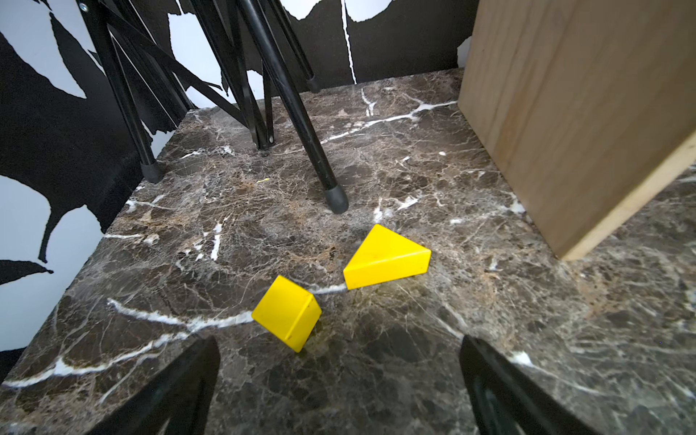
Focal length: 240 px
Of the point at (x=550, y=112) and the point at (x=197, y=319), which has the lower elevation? point at (x=197, y=319)
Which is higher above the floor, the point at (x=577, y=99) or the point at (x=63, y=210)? point at (x=577, y=99)
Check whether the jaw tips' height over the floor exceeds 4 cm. yes
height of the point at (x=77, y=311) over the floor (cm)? 0.0
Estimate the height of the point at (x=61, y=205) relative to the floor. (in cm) 2.1
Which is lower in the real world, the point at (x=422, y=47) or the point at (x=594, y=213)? point at (x=422, y=47)
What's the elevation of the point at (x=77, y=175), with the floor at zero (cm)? 2.8
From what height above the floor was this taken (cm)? 16.8
